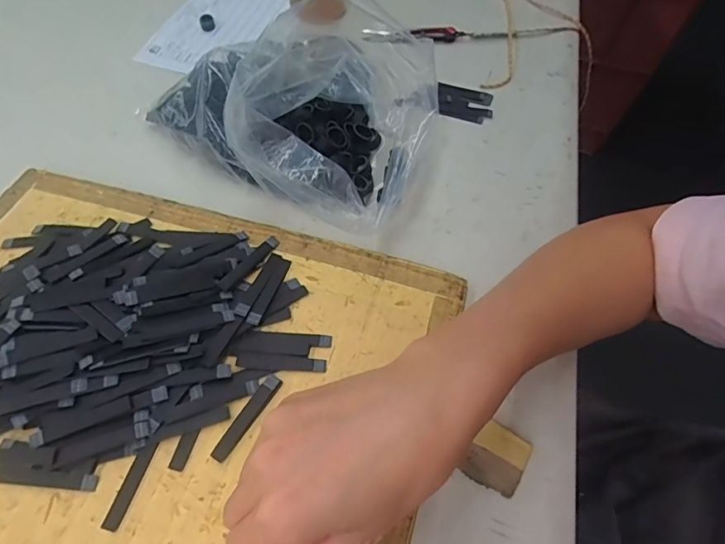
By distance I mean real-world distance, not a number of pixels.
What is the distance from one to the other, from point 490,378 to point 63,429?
257 millimetres

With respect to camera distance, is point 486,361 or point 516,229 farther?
point 516,229

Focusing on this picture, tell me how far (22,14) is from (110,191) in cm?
45.4

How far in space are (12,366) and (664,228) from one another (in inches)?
16.59

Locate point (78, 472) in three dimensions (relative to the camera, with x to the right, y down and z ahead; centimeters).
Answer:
(-16.9, 11.9, 27.9)

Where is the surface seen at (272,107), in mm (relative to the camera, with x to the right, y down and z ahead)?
(-72, -131, 374)

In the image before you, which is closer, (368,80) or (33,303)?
(33,303)

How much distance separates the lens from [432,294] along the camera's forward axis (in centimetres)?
35.4

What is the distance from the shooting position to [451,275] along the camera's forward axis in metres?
0.36

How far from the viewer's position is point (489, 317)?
0.26 meters

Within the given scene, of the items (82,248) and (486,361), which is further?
(82,248)

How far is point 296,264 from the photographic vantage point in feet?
1.19

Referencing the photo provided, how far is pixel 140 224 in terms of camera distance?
1.232 feet

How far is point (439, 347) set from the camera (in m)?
0.24

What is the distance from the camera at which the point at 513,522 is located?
0.934ft

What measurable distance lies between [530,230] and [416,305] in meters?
0.13

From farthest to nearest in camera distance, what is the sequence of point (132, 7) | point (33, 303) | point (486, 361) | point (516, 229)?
point (132, 7)
point (516, 229)
point (33, 303)
point (486, 361)

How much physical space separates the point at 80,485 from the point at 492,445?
0.827 feet

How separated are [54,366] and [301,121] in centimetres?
26.4

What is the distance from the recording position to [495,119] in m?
0.47

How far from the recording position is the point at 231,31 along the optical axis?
548 millimetres

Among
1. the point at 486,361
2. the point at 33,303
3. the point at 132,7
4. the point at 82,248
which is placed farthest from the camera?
the point at 132,7

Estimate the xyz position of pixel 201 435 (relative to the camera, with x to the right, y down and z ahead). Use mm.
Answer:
(-101, 103, 295)
